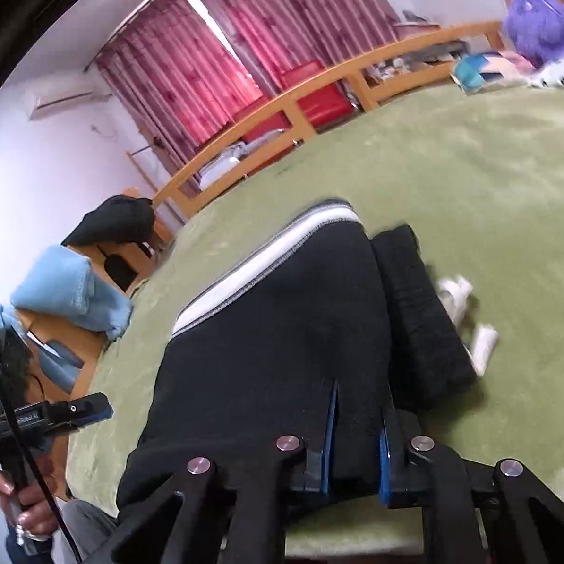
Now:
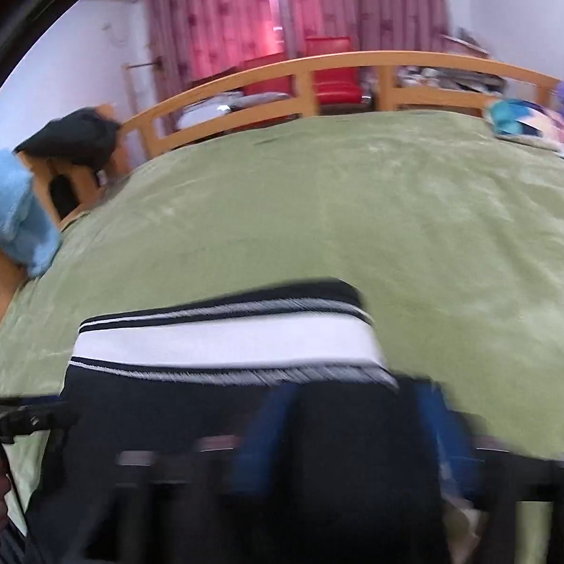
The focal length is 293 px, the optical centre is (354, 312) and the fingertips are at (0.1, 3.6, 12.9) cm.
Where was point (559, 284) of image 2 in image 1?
[524, 170]
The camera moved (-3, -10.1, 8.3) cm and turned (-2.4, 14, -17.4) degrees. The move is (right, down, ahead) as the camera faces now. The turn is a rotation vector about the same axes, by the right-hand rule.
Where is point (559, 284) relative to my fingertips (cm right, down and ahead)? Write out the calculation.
Same point in image 1: (524, 170)
Lens distortion: too large to triangulate
Depth: about 24.5 cm
Right of the camera: about 21.1 cm
Down from the camera: about -2.9 cm
Offset = (right, down, depth) - fingertips = (21.1, -2.9, 24.5) - (0.1, 3.6, 12.9) = (21.0, -6.5, 11.6) cm
If I closed now, would that point be between the fingertips? no
